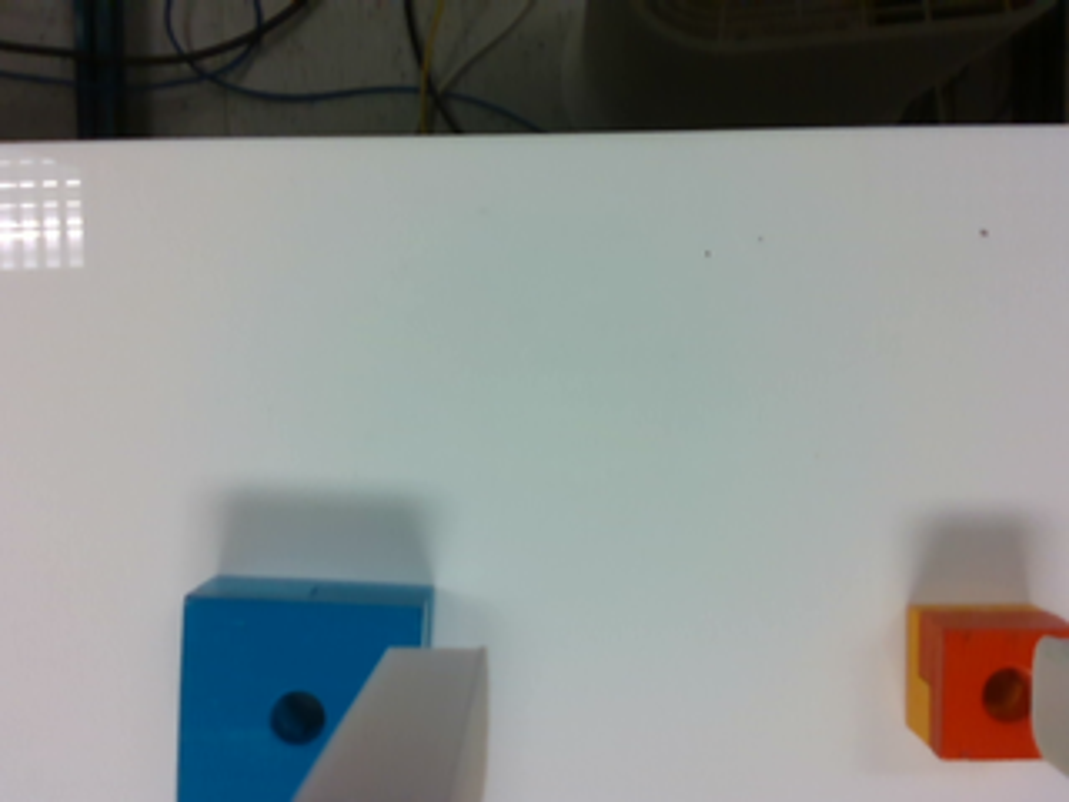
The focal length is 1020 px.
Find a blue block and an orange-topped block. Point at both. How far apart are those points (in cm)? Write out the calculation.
Blue block: at (278, 653), depth ≈ 30.4 cm
Orange-topped block: at (970, 653), depth ≈ 30.2 cm
Offset across the image ≈ 20.3 cm
Depth offset = 30.4 − 30.2 = 0.2 cm
Straight-line distance = √(offset across the image² + depth offset²) = √(20.3² + 0.2²) = 20.3 cm
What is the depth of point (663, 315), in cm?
32.7
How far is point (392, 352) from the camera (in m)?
0.33
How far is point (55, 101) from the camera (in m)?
1.29
